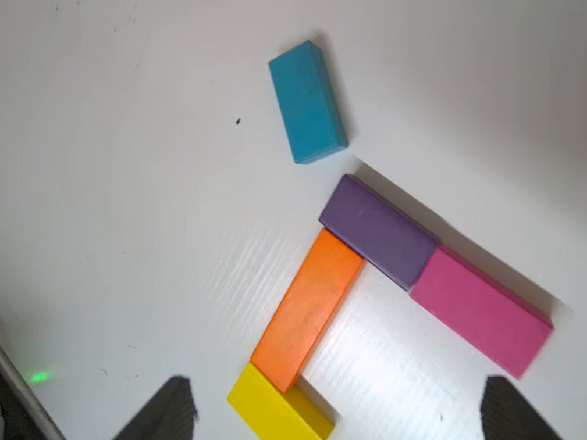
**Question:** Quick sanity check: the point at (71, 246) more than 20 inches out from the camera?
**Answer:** no

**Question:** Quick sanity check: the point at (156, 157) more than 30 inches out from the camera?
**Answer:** no

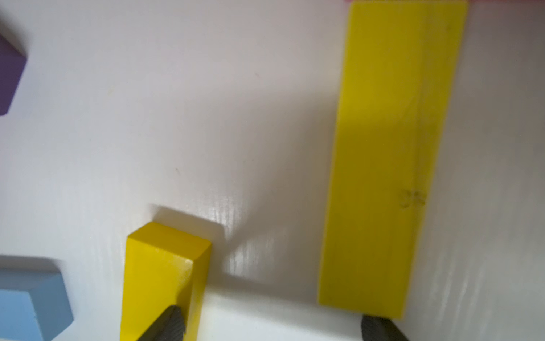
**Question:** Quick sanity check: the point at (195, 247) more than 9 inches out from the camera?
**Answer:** no

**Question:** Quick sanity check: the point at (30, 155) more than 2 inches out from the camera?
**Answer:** yes

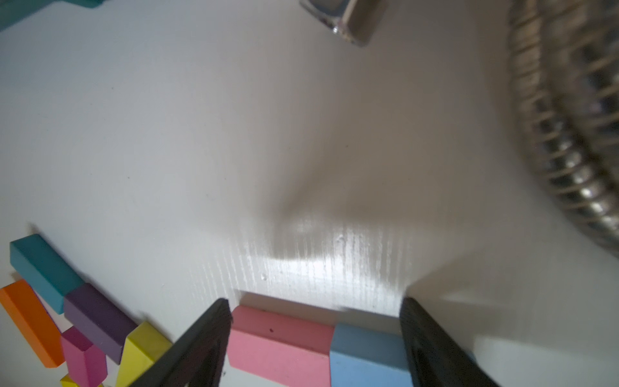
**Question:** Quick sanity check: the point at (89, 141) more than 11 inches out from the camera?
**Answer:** no

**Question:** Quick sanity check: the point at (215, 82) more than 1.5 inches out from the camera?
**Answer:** yes

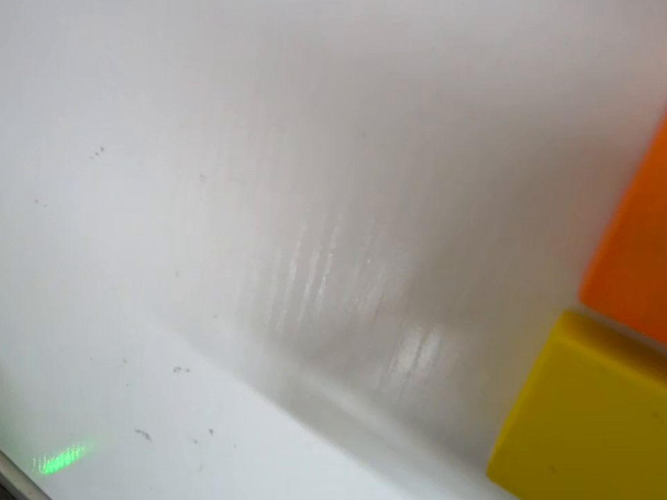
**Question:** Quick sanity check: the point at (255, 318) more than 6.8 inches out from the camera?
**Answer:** no

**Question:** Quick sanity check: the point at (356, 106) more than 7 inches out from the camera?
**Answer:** no

